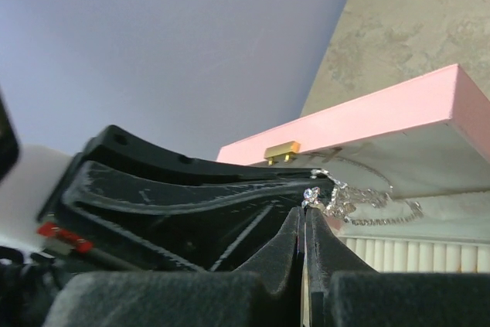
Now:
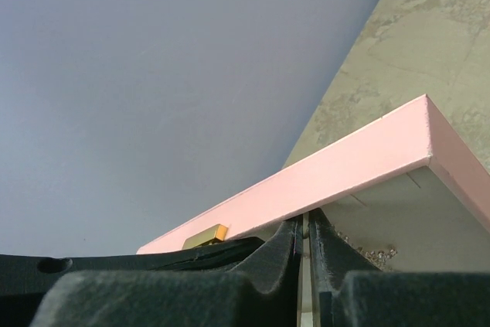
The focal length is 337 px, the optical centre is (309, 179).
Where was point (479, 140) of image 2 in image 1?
[472, 44]
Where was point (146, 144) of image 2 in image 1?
[185, 100]
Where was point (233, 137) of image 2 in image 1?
[256, 86]
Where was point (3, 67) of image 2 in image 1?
[64, 44]
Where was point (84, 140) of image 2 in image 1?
[134, 101]
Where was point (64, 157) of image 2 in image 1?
[121, 117]
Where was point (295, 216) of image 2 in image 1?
moved
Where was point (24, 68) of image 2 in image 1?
[80, 43]
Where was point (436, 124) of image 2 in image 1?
moved
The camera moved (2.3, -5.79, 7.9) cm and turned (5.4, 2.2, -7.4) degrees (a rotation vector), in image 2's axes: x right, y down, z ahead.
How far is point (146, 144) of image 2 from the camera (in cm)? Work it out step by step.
In image 1: (185, 100)
Lens distortion: small
With the camera's turn undone = (185, 100) rotated by (-5.4, -2.2, 7.4) degrees = (182, 116)
Shift in x = 182 − 146 = 36 px
Pixels from centre = 182 − 309 = -127 px
Depth = (focal length × move right − pixels from centre × move ahead) / shift = (337 × 2.3 − (-127) × 7.9) / 36 = (775.1 − (-1003.3)) / 36 = 1778.4 / 36 = 49.4 cm
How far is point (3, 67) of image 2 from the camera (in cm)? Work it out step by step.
In image 1: (64, 44)
Lens distortion: small
With the camera's turn undone = (64, 44) rotated by (-5.4, -2.2, 7.4) degrees = (71, 46)
Shift in x = 71 − 3 = 68 px
Pixels from centre = 71 − 309 = -238 px
Depth = (focal length × move right − pixels from centre × move ahead) / shift = (337 × 2.3 − (-238) × 7.9) / 68 = (775.1 − (-1880.2)) / 68 = 2655.3 / 68 = 39.0 cm
